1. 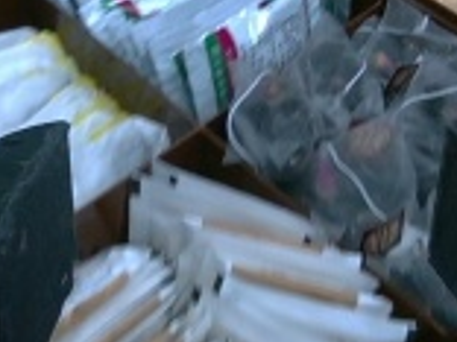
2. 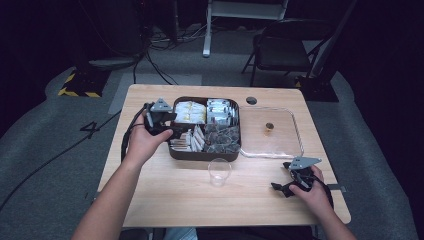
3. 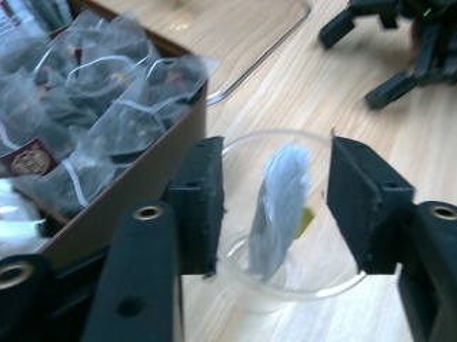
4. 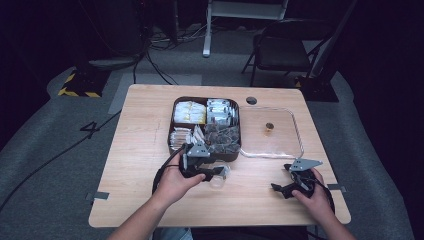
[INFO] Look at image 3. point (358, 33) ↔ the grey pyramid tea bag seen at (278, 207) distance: 332 millimetres
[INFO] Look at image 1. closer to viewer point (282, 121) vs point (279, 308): point (279, 308)
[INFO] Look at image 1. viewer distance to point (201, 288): 214 millimetres
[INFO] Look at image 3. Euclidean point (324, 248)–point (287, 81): 167 millimetres
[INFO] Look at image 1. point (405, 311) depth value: 215 millimetres
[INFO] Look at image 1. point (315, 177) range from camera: 232 millimetres
